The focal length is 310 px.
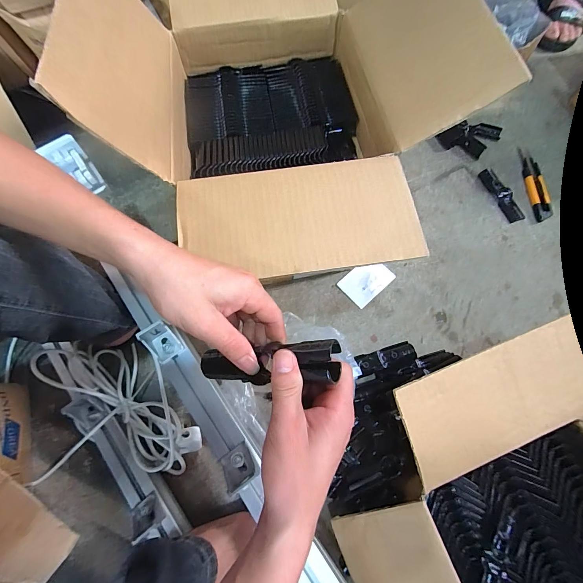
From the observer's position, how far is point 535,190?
2.140 feet

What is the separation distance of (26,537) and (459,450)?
538 mm

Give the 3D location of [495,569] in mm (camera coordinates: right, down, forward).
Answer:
(255, 347, 390)

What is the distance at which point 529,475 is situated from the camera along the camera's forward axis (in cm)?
42.5

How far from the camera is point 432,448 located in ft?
1.175

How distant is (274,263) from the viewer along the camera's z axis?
12.70 inches

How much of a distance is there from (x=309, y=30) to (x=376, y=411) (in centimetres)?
62.8

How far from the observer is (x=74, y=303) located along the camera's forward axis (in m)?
0.354

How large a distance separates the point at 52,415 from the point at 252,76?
670 mm

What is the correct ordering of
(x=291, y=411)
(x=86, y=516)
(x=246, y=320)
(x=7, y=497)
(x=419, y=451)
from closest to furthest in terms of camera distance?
(x=291, y=411), (x=246, y=320), (x=419, y=451), (x=7, y=497), (x=86, y=516)

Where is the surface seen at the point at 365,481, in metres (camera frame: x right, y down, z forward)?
(0.105, 0.270, 0.444)

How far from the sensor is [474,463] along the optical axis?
373 mm

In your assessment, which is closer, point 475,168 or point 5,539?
point 5,539

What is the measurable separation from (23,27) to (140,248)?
0.606m

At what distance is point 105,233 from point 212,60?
0.459m

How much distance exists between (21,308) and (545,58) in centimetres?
117.7

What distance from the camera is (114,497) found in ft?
1.611

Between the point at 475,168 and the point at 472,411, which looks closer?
the point at 472,411

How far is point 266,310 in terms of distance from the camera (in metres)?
0.270

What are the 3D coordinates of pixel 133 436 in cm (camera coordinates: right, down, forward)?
(-24.1, 22.2, 47.7)

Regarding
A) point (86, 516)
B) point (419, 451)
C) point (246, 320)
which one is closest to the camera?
point (246, 320)

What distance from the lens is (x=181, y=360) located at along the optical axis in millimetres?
417

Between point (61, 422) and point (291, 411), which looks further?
point (61, 422)
